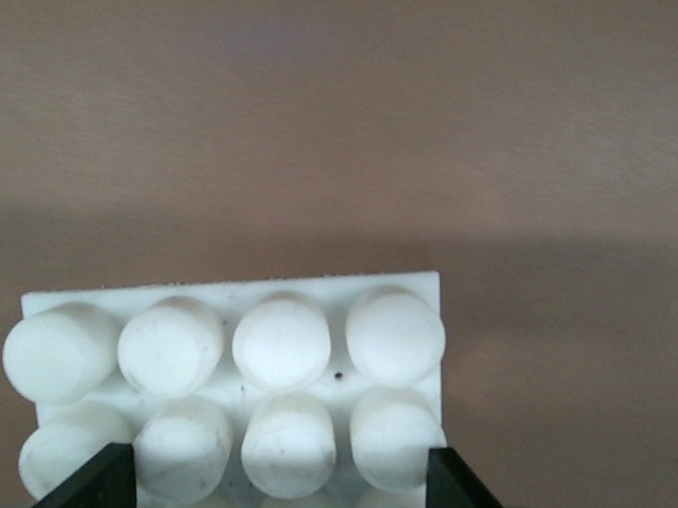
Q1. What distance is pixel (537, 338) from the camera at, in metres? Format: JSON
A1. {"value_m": 0.160}

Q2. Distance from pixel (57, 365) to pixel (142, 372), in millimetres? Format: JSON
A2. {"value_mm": 23}

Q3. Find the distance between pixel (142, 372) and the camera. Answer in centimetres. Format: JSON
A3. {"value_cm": 13.4}

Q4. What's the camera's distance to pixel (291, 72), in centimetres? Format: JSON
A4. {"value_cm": 14.8}

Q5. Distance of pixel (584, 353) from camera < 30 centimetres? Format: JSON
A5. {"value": true}

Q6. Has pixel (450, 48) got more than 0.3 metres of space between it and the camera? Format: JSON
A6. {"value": false}

